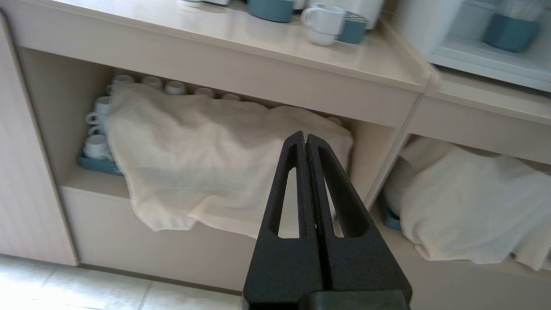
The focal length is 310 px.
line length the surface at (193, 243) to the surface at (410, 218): 655 mm
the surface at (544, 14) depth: 787 mm
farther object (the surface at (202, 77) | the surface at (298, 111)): the surface at (298, 111)
